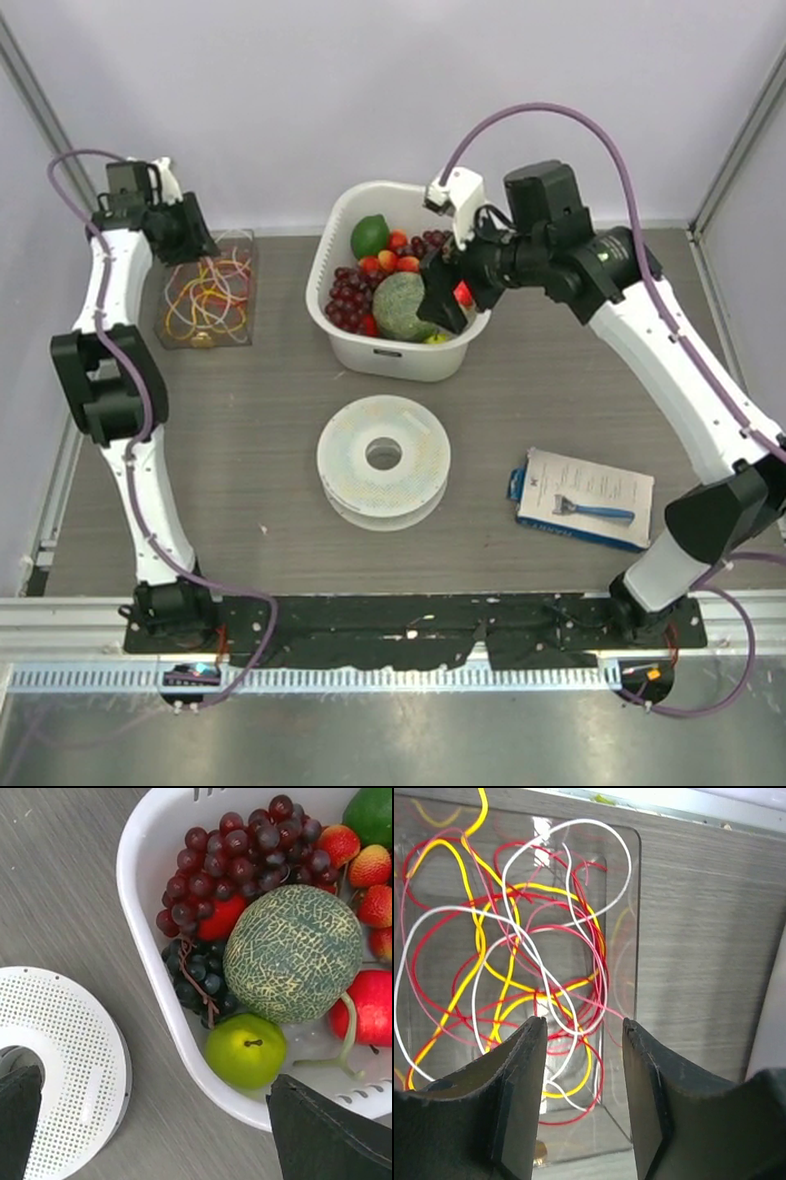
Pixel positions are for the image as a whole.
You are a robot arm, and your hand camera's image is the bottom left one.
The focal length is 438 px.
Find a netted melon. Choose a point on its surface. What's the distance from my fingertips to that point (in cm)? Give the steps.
Where the fingertips would meet: pixel (152, 1080), depth ≈ 14.9 cm
Netted melon: pixel (293, 952), depth ≈ 33.7 cm
Ahead = object depth − fingertip depth = 33.7 − 14.9 = 18.8 cm
Right of the fingertips ≈ 10.5 cm
Down from the fingertips ≈ -7.7 cm
Distance = √(ahead² + right² + down²) = √(18.8² + 10.5² + (-7.7)²) = 22.9 cm
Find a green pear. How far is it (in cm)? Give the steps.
Pixel: (245, 1051)
Opposite edges: (208, 1033), (280, 1069)
Span in pixels = √((280 − 208)² + (1069 − 1033)²) = 80 px
True span ≈ 7.1 cm
Depth = focal length × true span ÷ span in pixels = 438 × 7.1 ÷ 80 = 38.9 cm
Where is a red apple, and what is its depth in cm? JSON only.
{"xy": [388, 1006], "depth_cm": 37.5}
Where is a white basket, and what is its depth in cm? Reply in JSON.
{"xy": [137, 873], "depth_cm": 32.9}
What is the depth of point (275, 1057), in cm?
38.1
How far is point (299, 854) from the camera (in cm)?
39.0
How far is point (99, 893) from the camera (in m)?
0.474
